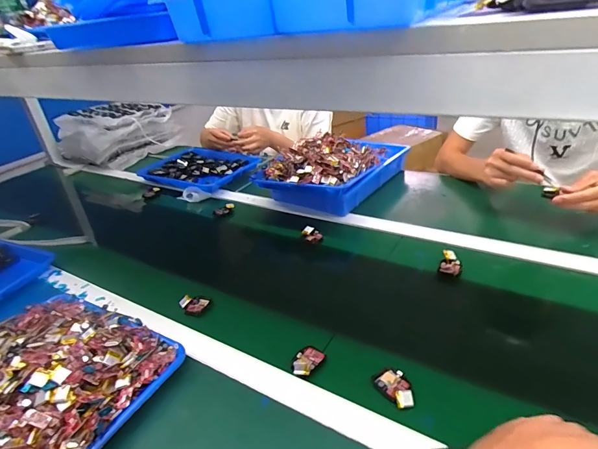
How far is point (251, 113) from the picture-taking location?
1283 millimetres

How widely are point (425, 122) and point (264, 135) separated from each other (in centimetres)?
179.4

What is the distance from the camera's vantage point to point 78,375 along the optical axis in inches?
18.90

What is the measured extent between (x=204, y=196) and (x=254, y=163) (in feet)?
0.576

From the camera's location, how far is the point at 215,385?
510mm

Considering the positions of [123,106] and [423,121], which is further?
[423,121]

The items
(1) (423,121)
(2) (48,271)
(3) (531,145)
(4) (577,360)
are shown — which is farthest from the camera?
(1) (423,121)

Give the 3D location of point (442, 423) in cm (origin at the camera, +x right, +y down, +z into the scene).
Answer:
(17.0, 23.6, 45.4)

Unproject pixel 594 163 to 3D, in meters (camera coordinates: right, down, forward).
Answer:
(0.691, -0.143, 0.894)

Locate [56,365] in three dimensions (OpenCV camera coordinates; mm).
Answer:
(-304, 177, 478)

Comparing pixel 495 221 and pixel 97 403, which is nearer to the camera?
pixel 97 403

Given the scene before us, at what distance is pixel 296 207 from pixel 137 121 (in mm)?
731

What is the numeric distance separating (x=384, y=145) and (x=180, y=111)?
2.506 ft

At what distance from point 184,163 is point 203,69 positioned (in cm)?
88.9

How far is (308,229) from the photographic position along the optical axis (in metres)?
0.804

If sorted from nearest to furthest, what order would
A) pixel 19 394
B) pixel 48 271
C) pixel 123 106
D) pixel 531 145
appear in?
1. pixel 19 394
2. pixel 48 271
3. pixel 531 145
4. pixel 123 106

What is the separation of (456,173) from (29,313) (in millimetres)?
949

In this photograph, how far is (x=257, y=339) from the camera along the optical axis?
584mm

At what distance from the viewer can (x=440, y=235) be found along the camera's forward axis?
0.820 metres

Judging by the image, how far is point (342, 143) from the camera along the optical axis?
949 mm

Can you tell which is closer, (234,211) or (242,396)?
(242,396)

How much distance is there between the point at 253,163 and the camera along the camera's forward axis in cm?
109.4

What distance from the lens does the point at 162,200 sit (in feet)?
3.507
